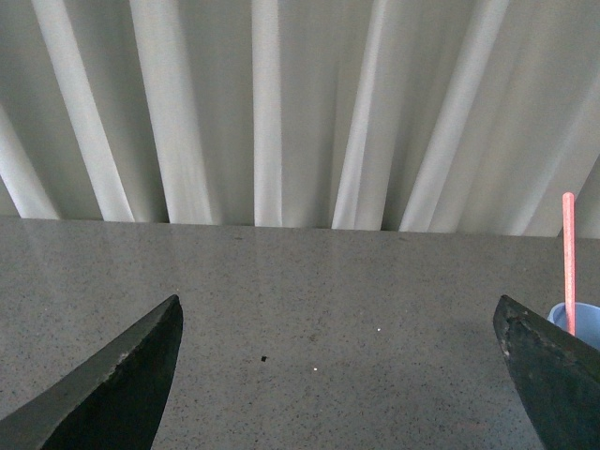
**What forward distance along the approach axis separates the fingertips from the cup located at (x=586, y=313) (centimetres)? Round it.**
Around 20 cm to go.

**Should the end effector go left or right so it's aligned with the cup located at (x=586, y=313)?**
For the cup located at (x=586, y=313), it's right.

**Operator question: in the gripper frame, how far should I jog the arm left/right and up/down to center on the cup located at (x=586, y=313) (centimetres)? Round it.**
Go 27 cm right and 18 cm down.

